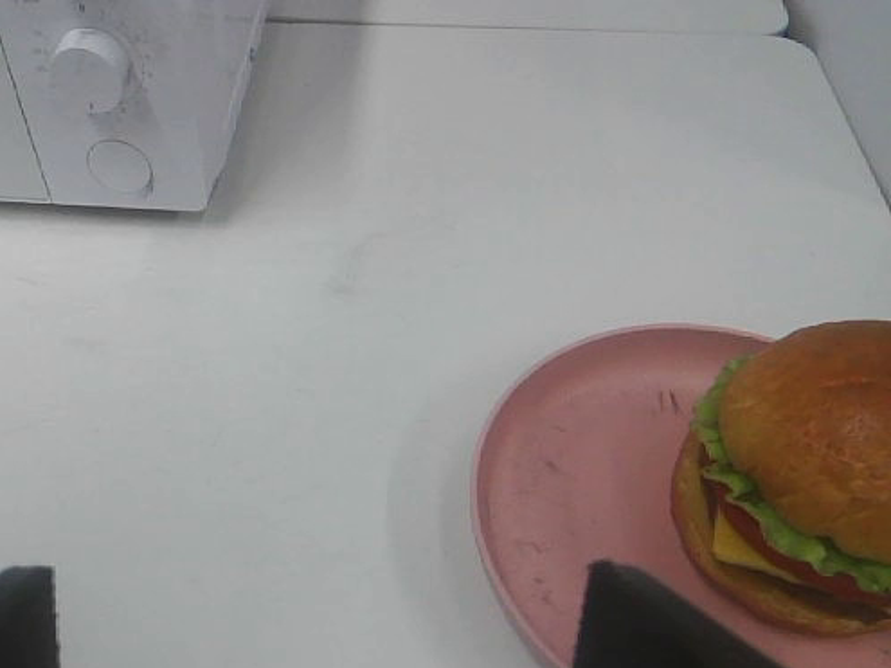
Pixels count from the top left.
### How far must the arm move sideways so the gripper is aligned with the round pink plate at pixel (x=585, y=472)? (Unit: mm) Digits only. Use signs: + is right.
+131

### How far should I advance the hand so its fingertips are level with the burger at pixel (x=800, y=472)? (Unit: mm) Digits only.
188

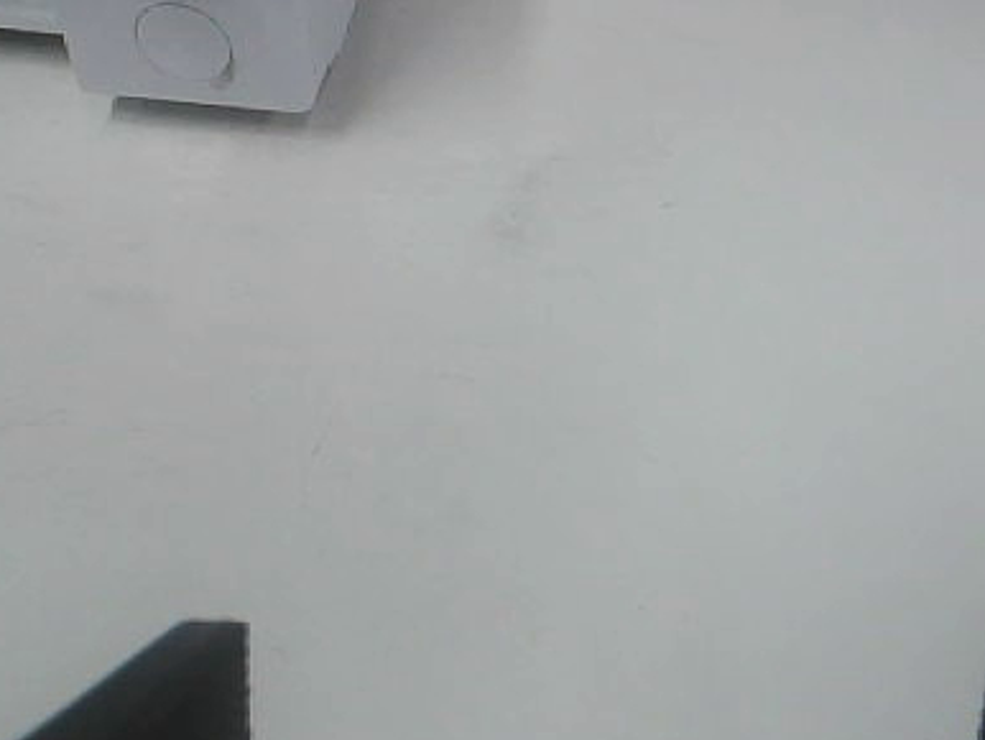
### How far must the arm move sideways so the gripper is aligned with the button? (Unit: mm) Digits only. Count right as positive.
-156

### How far should I advance the hand so its fingertips are level with the button? (Unit: mm) Digits only.
405

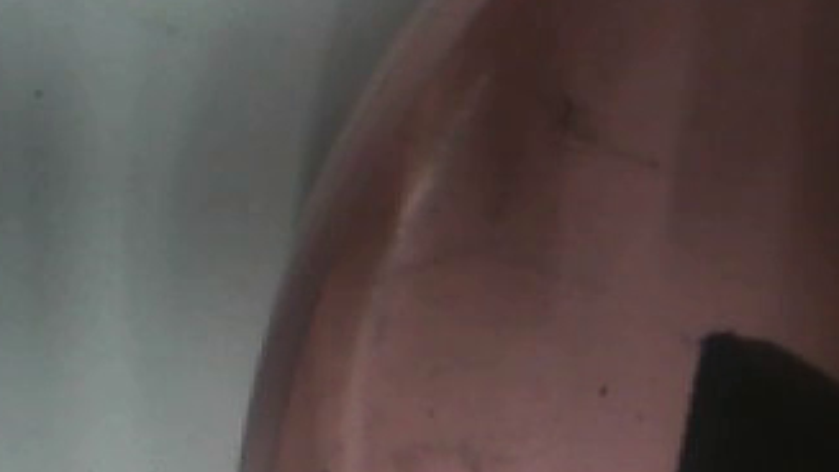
### How far must the arm move sideways so the gripper is aligned with the pink plate at pixel (x=660, y=180)? (Unit: mm) Digits only. Positive means right.
+50

### How far should I advance the hand so its fingertips are level with the pink plate at pixel (x=660, y=180)? (Unit: mm) Digits only.
38

